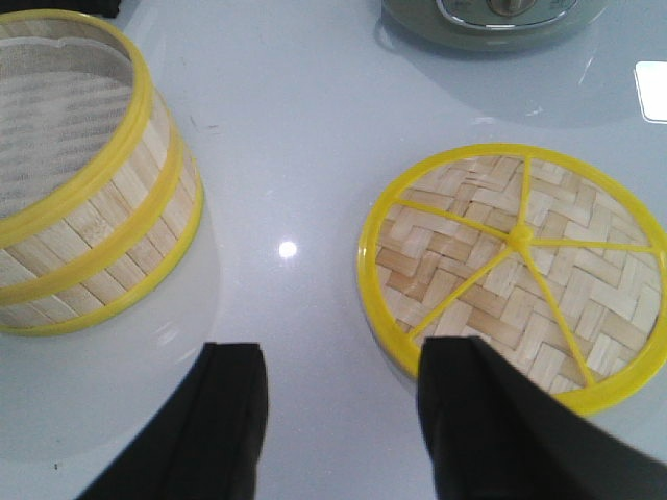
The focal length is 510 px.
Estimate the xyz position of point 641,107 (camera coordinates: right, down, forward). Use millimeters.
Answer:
(276, -116, 459)

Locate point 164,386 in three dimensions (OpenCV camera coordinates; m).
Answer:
(-0.116, 0.104, 0.361)

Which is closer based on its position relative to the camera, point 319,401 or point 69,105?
point 319,401

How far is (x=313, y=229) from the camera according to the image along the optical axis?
42.2 cm

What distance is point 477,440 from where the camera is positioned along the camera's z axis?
0.08 metres

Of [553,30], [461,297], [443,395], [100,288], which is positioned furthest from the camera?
[553,30]

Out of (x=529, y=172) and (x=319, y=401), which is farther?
(x=529, y=172)

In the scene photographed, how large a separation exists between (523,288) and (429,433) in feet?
0.85

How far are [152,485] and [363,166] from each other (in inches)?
15.67

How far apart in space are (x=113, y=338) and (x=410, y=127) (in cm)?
30.6

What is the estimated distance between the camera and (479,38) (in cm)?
47.1

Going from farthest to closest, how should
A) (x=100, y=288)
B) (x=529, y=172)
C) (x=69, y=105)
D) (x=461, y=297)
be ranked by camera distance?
(x=69, y=105) > (x=529, y=172) > (x=100, y=288) > (x=461, y=297)

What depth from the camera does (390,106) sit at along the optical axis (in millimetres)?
488

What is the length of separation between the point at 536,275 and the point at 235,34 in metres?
0.41

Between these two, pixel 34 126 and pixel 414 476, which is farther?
pixel 34 126

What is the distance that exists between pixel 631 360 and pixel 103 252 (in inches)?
13.64

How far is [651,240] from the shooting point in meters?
0.36

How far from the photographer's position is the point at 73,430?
351 mm

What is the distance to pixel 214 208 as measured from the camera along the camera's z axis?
0.44 meters

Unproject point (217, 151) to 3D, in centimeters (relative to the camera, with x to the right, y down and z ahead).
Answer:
(-10.5, -8.0, 47.7)

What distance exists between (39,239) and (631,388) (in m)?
0.37

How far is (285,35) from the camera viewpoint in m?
0.56

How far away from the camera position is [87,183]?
0.31 meters
